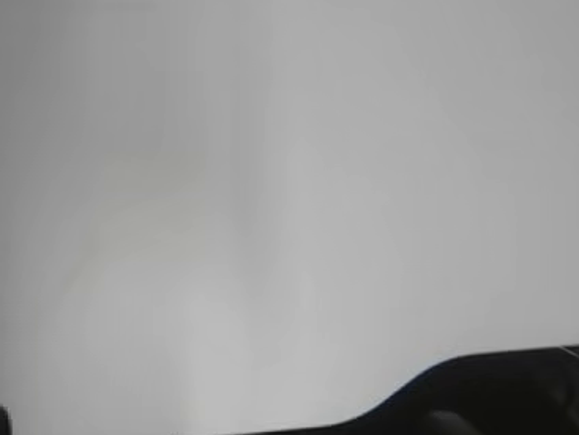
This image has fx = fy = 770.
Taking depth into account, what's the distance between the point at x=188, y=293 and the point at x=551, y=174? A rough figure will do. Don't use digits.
Six inches.
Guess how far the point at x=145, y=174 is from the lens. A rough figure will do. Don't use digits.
Twelve inches.
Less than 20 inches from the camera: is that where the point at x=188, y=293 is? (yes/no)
Yes.
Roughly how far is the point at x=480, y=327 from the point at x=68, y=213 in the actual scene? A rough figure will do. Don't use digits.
Seven inches.
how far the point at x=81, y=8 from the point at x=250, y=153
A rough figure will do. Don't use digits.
Three inches.
